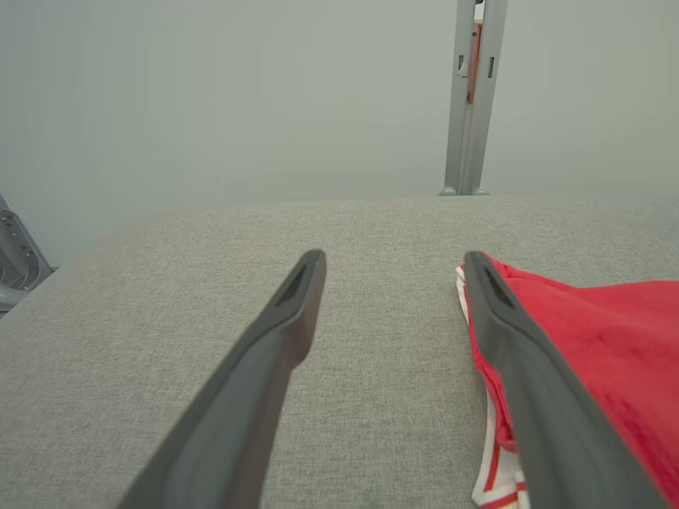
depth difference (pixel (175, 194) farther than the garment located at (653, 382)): 65 cm
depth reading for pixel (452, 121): 66 cm
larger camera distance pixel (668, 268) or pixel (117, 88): pixel (117, 88)
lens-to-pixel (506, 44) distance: 56 cm
